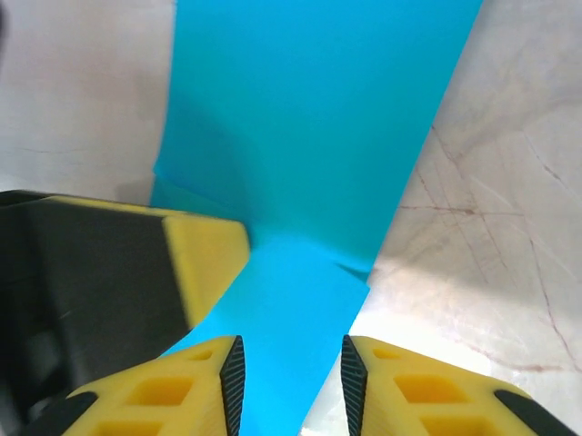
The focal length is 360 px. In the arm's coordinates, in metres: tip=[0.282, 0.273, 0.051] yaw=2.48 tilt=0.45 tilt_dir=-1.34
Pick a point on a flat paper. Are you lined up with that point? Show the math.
Flat paper: pixel (309, 119)
Going straight down, the gripper lands at: (332, 294)
Offset right in the picture ≈ -0.009 m
Offset up in the picture ≈ 0.063 m
Picture right, in the arm's axes = (cos(yaw), sin(yaw)) = (cos(2.48), sin(2.48)) = (-0.789, 0.614)
Picture up, in the arm's axes = (-sin(yaw), cos(yaw)) = (-0.614, -0.789)
Move = offset right × picture right + offset up × picture up = -0.009 × (-0.789, 0.614) + 0.063 × (-0.614, -0.789) = (-0.032, -0.055) m
New position = tip + move = (0.282, 0.273) + (-0.032, -0.055) = (0.250, 0.218) m
Length of the move = √((-0.032)² + (-0.055)²) = 0.064 m
Lined up (within 0.02 m)? 0.064 ≥ 0.02, so no
